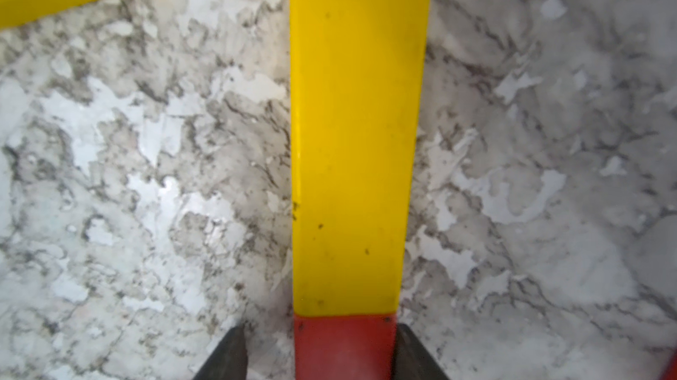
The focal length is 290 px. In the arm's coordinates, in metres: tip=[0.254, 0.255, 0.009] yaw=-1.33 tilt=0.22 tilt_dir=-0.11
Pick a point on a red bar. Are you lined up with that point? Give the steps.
Red bar: pixel (342, 374)
Where the gripper would land: (312, 344)
Gap right in the picture ≈ 0.008 m
Gap up in the picture ≈ 0.000 m
Picture right, in the arm's axes = (cos(yaw), sin(yaw)) = (cos(-1.33), sin(-1.33)) = (0.238, -0.971)
Picture up, in the arm's axes = (-sin(yaw), cos(yaw)) = (0.971, 0.238)
Move = gap right · picture right + gap up · picture up = 0.008 · (0.238, -0.971) + 0.000 · (0.971, 0.238) = (0.002, -0.008) m
New position = tip + move = (0.254, 0.255) + (0.002, -0.008) = (0.256, 0.247) m
Length of the move = √(0.002² + (-0.008)²) = 0.008 m
Lined up (within 0.02 m)? 0.008 < 0.02, so yes
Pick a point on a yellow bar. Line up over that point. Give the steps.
Yellow bar: pixel (355, 126)
Where the gripper would land: (312, 344)
Gap right in the picture ≈ 0.008 m
Gap up in the picture ≈ 0.068 m
Picture right, in the arm's axes = (cos(yaw), sin(yaw)) = (cos(-1.33), sin(-1.33)) = (0.238, -0.971)
Picture up, in the arm's axes = (-sin(yaw), cos(yaw)) = (0.971, 0.238)
Move = gap right · picture right + gap up · picture up = 0.008 · (0.238, -0.971) + 0.068 · (0.971, 0.238) = (0.068, 0.008) m
New position = tip + move = (0.254, 0.255) + (0.068, 0.008) = (0.322, 0.263) m
Length of the move = √(0.068² + 0.008²) = 0.068 m
Lined up before the move (within 0.02 m)? 0.068 ≥ 0.02, so no
